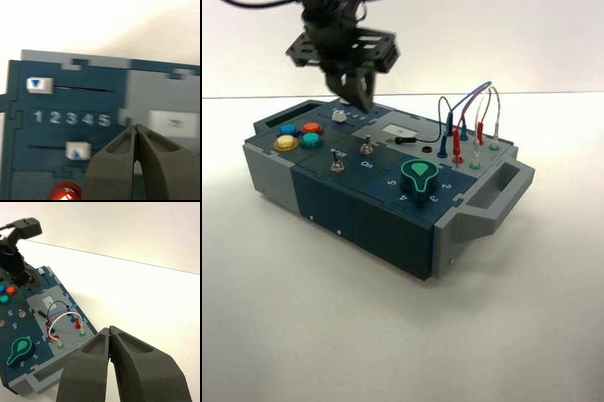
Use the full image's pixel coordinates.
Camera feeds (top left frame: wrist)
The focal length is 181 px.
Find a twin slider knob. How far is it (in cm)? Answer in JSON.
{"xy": [78, 151], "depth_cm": 15.6}
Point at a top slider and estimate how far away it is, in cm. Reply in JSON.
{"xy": [40, 84], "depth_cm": 15.3}
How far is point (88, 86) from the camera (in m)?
0.166
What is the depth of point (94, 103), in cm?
16.7
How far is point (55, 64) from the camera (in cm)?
16.4
